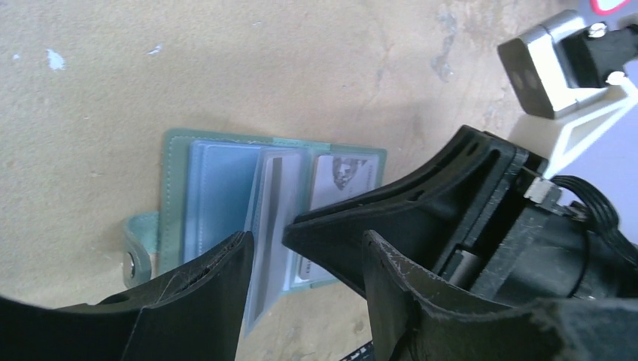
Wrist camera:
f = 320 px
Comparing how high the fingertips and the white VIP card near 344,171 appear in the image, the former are lower.
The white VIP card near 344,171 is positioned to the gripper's right.
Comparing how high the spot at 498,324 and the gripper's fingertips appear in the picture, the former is lower.
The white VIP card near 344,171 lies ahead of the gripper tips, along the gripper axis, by 0.079 m.
